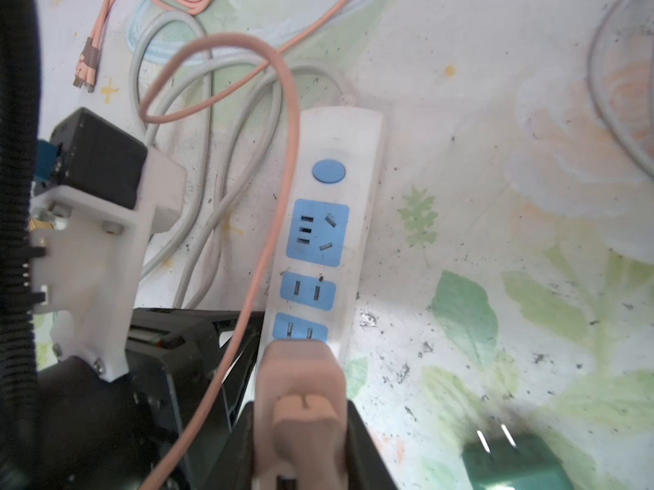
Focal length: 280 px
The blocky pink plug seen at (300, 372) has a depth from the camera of 7.3 cm.
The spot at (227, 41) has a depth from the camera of 21.1 cm.
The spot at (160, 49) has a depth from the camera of 23.9 cm.
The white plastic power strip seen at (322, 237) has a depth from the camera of 16.2 cm.
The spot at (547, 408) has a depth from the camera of 15.7 cm.
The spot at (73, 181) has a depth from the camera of 8.6 cm.
